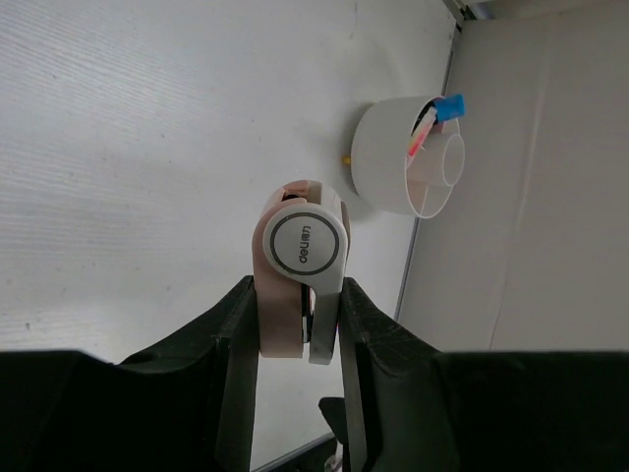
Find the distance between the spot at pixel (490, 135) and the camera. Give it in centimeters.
about 70 cm
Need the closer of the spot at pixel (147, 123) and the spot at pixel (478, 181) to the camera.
the spot at pixel (147, 123)
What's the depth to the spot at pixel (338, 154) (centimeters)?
about 48 cm
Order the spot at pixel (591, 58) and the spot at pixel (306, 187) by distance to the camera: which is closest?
the spot at pixel (306, 187)
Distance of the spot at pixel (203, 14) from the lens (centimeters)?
about 32 cm
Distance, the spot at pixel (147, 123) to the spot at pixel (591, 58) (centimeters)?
about 68 cm
